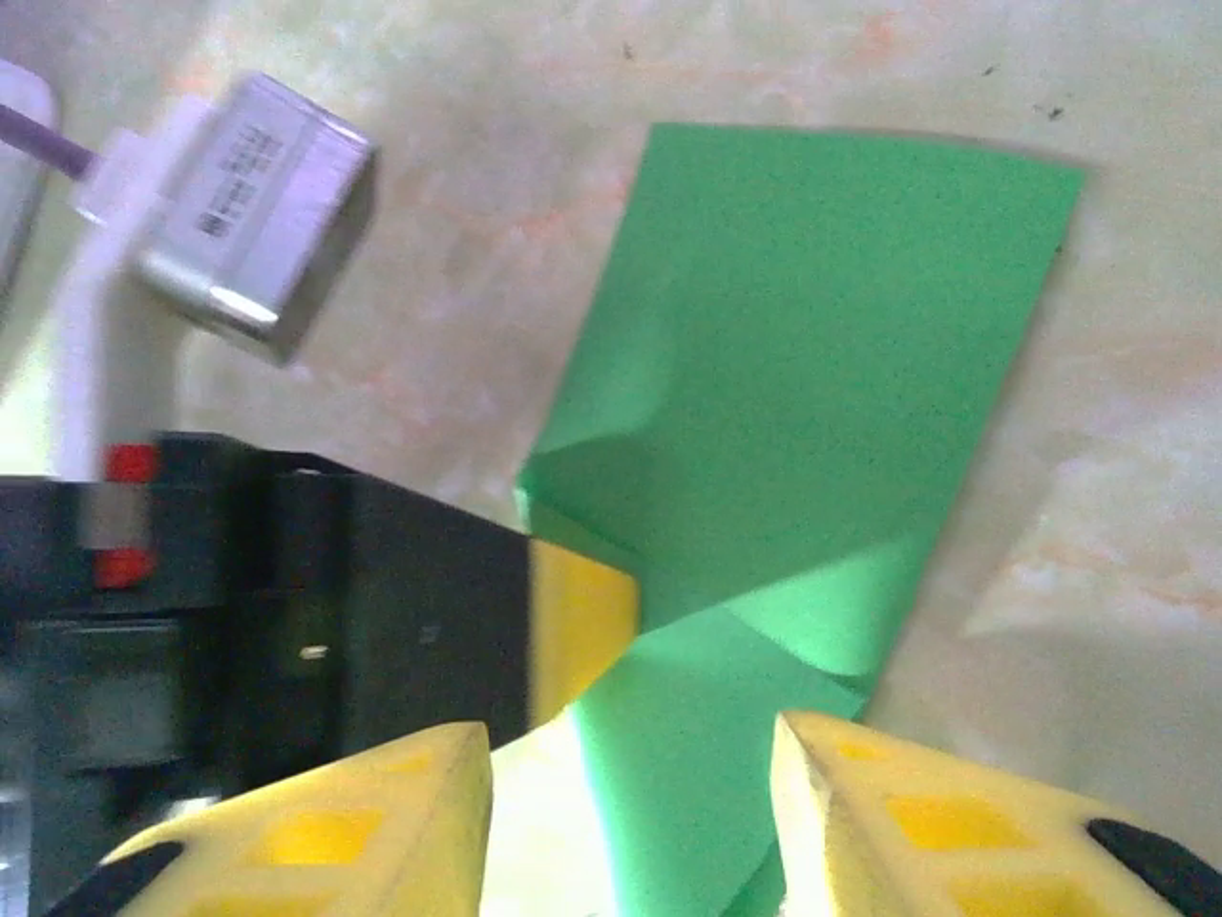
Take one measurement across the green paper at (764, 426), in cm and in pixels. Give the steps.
Physical size ≈ 16.4 cm
Edges: (611, 829), (875, 136)
Size in the image = √((875 − 611)² + (829 − 136)²) = 742 px
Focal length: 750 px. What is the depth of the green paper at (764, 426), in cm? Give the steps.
Depth = focal length × physical size / size in the image = 750 × 16.4 / 742 = 16.6 cm
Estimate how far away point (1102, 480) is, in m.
0.130
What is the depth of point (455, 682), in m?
0.132
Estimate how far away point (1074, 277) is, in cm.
13.8
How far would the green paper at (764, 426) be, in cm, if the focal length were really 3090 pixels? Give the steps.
Depth = focal length × physical size / size in the image = 3090 × 16.4 / 742 = 68.3 cm
